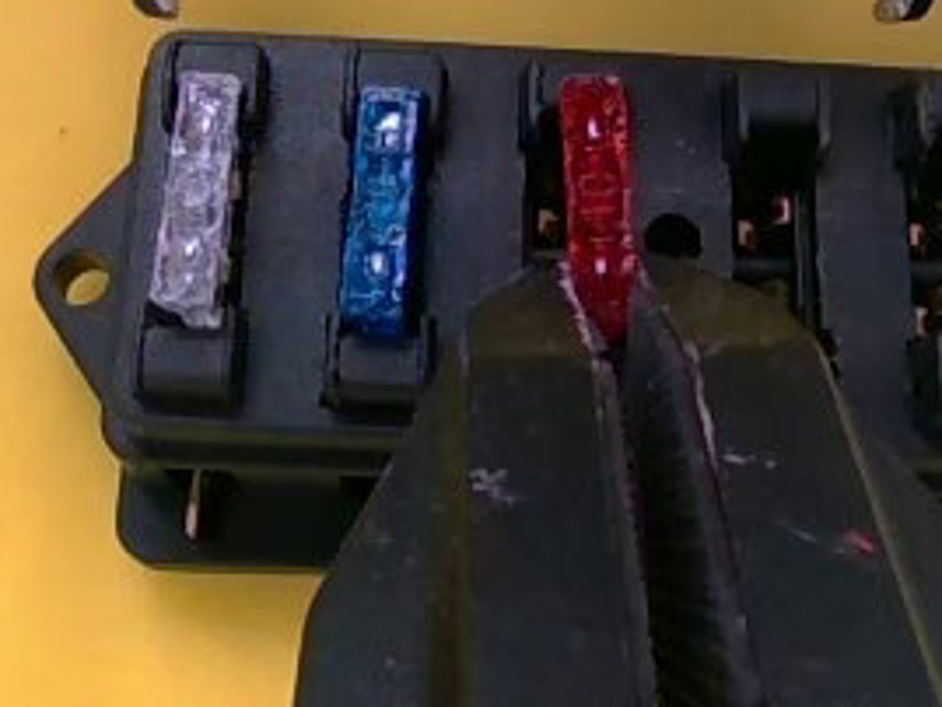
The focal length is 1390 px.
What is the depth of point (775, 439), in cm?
7.2
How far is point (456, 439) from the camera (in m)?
0.073
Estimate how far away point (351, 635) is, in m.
0.064
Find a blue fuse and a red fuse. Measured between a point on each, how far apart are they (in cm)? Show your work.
Blue fuse: pixel (383, 173), depth ≈ 11.4 cm
Red fuse: pixel (593, 103), depth ≈ 11.4 cm
Gap in the image plane ≈ 1.8 cm
Depth gap = 11.4 - 11.4 = 0.0 cm
Total distance = √(gap in the image plane² + depth gap²) = √(1.8² + 0.0²) = 1.8 cm
